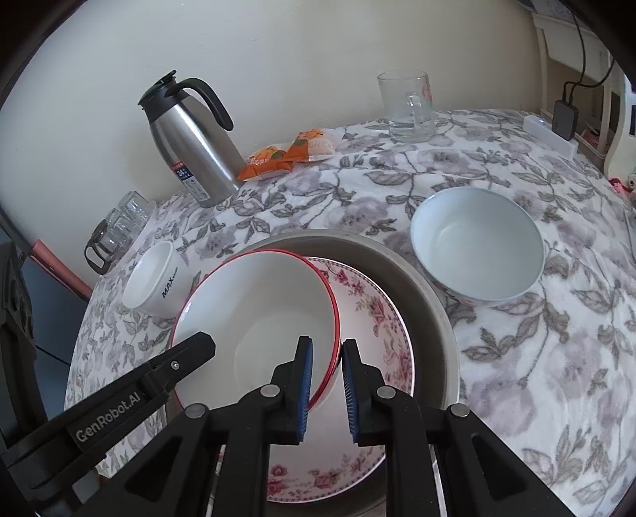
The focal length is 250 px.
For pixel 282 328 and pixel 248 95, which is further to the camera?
pixel 248 95

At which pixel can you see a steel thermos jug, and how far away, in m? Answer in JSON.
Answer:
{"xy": [191, 151], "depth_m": 0.334}

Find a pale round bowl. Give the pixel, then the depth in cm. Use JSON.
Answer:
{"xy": [477, 243], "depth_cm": 18.4}

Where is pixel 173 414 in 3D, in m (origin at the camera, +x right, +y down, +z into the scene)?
(-0.124, 0.112, 0.153)

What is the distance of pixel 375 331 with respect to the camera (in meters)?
0.164

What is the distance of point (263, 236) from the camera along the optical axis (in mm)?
318

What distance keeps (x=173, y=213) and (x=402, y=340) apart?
1.914ft

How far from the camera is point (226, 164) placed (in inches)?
15.27

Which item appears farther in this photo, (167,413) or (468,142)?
(468,142)

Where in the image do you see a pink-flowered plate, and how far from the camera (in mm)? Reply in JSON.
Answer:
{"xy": [370, 310], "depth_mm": 168}

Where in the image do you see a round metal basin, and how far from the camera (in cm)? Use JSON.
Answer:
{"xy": [426, 289], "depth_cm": 14.5}

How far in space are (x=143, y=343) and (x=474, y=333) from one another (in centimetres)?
42.8

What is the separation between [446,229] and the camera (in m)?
0.196

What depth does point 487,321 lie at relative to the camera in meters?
0.169

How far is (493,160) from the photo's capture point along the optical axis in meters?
0.251

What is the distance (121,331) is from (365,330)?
1.467 ft

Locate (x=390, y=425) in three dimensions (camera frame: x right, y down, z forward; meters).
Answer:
(0.022, 0.046, 0.065)

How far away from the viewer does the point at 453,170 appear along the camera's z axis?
0.267 metres

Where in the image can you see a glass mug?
(410, 107)

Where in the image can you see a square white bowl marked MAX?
(155, 278)

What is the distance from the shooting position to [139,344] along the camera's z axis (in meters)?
0.300

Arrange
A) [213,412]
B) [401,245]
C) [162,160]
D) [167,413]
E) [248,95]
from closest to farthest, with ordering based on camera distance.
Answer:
[213,412] < [167,413] < [401,245] < [248,95] < [162,160]

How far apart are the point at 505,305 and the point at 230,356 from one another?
23.0cm
